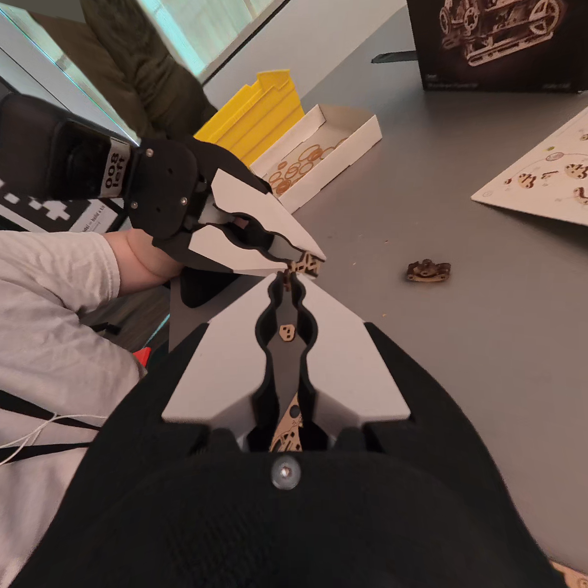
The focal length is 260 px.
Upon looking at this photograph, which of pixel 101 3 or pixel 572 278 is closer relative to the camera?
pixel 572 278

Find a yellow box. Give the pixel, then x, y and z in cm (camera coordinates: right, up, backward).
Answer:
[259,112], at (-6.0, 31.1, -44.0)

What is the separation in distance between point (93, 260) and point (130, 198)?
0.276 metres

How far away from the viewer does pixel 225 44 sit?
2163mm

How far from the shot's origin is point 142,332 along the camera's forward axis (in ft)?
6.670

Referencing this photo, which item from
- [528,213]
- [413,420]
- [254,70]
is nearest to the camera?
[413,420]

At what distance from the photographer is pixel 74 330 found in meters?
0.365

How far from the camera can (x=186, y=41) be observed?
2069 mm

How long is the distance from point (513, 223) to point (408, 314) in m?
0.107

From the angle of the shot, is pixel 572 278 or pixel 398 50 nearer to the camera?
pixel 572 278

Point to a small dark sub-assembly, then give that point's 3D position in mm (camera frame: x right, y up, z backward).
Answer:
(428,270), at (107, 18, -203)

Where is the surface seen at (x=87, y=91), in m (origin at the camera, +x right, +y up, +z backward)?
(-1.673, 1.632, -2.048)

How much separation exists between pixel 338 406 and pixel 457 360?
148mm

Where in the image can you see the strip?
(287, 283)

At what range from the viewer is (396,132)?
35.0 centimetres

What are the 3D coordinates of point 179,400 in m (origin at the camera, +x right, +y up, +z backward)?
(-0.031, -0.028, -0.068)

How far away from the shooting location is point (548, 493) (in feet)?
0.410

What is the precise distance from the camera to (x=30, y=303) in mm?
326

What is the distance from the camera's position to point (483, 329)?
176 millimetres

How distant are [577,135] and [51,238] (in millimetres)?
612
